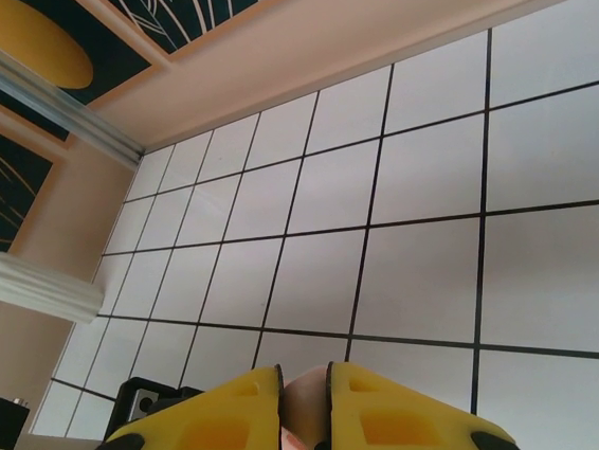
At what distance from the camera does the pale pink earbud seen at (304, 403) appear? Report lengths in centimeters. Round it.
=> 9 cm
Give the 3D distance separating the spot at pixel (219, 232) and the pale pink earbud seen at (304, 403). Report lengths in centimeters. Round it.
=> 44 cm
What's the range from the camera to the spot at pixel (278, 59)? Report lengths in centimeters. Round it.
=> 55 cm
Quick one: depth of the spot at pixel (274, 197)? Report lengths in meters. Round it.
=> 0.48 m
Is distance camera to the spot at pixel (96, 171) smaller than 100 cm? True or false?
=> True
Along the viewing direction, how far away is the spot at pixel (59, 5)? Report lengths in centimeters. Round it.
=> 54 cm
